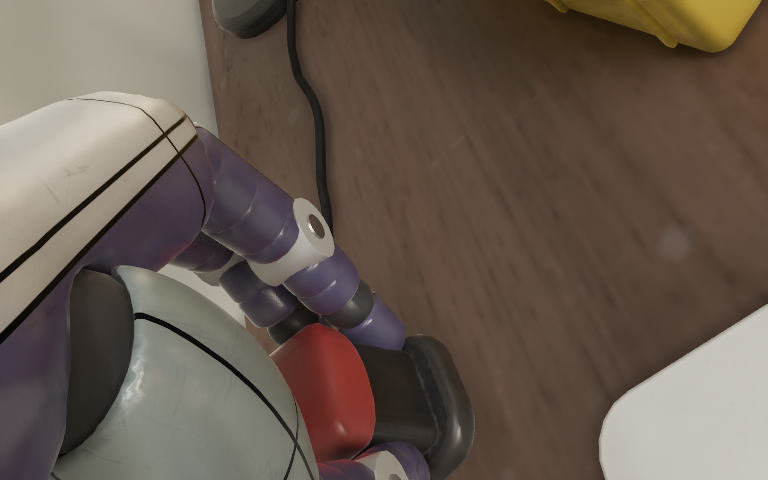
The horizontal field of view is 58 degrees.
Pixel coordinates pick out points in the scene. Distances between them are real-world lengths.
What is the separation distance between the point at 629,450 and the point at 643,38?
0.16 metres

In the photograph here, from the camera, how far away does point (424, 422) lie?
0.17 meters

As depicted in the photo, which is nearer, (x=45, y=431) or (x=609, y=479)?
(x=45, y=431)

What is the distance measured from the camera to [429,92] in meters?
0.36

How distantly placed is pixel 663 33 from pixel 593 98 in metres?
0.04

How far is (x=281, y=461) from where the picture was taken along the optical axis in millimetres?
92

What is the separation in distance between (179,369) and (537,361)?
201 millimetres

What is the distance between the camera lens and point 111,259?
8.8 cm

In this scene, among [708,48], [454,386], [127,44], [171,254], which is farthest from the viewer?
[127,44]

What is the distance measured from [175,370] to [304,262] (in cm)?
7.8

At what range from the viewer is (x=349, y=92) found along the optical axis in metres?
0.41

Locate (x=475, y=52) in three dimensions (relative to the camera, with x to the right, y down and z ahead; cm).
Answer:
(4.5, -9.2, 34.0)

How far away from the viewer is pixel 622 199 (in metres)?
0.26

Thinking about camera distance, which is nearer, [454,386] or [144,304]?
[144,304]

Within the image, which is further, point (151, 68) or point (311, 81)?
point (151, 68)

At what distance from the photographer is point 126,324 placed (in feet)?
0.26

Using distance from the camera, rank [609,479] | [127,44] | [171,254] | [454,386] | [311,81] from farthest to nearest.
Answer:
[127,44], [311,81], [609,479], [454,386], [171,254]

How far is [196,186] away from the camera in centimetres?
11.3

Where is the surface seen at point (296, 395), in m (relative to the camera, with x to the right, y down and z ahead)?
(-0.020, 0.035, 0.156)

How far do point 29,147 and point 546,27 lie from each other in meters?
0.26

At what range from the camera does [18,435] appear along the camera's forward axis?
6.3 centimetres

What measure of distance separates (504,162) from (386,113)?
9.9 cm

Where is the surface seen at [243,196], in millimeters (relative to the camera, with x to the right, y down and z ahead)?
(-28, -9, 140)
